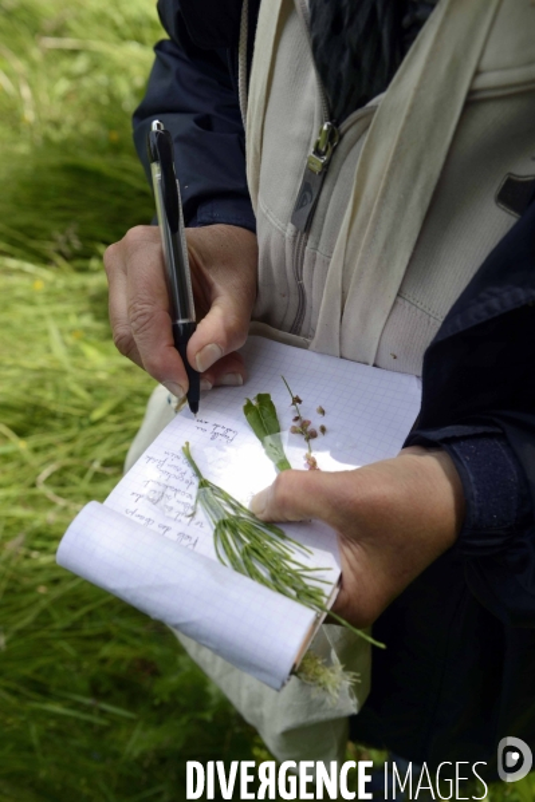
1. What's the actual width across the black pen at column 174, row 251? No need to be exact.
About 1 cm, judging by the image.
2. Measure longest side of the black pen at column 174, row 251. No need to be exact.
Estimated 15 cm.
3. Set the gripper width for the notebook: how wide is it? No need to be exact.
Just about 16 cm.
